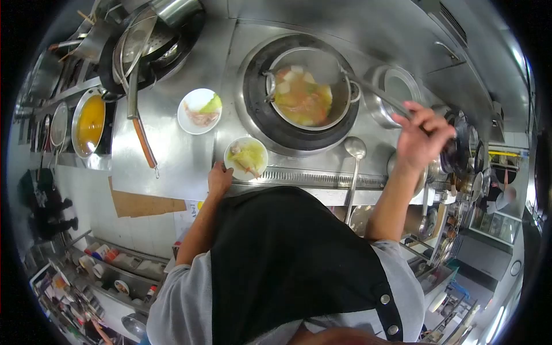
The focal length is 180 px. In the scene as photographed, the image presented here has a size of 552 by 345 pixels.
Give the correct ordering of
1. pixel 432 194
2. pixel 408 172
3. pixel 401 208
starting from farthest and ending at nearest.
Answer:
pixel 432 194
pixel 401 208
pixel 408 172

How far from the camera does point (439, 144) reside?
7.76 inches

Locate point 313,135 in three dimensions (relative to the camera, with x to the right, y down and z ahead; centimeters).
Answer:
(12.8, -14.0, 63.5)

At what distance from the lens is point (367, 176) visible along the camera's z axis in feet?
2.913

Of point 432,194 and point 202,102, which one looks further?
point 432,194

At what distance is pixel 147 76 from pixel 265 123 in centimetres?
44.9

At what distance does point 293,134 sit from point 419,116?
46.2 centimetres

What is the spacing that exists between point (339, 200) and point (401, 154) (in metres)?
0.523

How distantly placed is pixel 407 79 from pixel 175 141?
121.6cm

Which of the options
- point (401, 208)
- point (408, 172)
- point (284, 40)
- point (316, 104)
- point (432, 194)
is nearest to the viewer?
point (408, 172)

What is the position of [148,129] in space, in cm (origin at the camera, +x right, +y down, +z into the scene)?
(-63.3, -21.7, 66.8)

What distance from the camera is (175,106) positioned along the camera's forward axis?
0.647 metres

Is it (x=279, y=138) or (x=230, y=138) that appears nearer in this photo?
(x=279, y=138)

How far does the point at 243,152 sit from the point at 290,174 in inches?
9.36

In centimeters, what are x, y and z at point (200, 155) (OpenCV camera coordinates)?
(-30.7, -7.0, 64.3)

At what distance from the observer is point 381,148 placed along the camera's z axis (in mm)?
884

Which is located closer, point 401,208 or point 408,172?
point 408,172

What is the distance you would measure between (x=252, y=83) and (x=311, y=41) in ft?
1.003

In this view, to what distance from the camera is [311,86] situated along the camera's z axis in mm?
714

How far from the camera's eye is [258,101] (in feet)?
1.913

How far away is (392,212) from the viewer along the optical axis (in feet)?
1.092

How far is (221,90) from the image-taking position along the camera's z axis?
637 millimetres

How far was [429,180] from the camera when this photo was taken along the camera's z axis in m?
0.953
